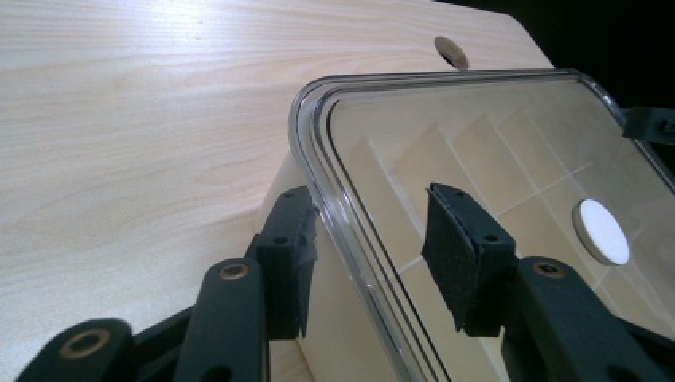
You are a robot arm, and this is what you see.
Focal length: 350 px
Input: The point at (344, 206) — depth? Reply in plain English.
Output: Along the camera's viewing axis, the point at (344, 206) is 8.6 cm out.
Input: Find the depth of the point at (222, 234). Reply in plain English.
Output: The distance from the camera to the point at (222, 234) comes out to 16.6 cm.
Input: How far does the point at (112, 140) lie from the point of view of this shot? Reply in plain English.
Output: The camera sees the point at (112, 140) at a depth of 16.2 cm.
Input: Seen from the camera, which is farther off, the point at (333, 62) or the point at (301, 118)? Reply in plain English.
Output: Between the point at (301, 118) and the point at (333, 62), the one that lies farther from the camera is the point at (333, 62).
Input: How far is the point at (300, 298) from where the picture was taken? Reply in plain English.
Output: From the viewpoint of this photo, the point at (300, 298) is 7.6 cm away.
Input: At what distance from the camera does the point at (527, 107) appear? Reply in plain English.
Output: Measured from the camera, the point at (527, 107) is 27.0 cm away.
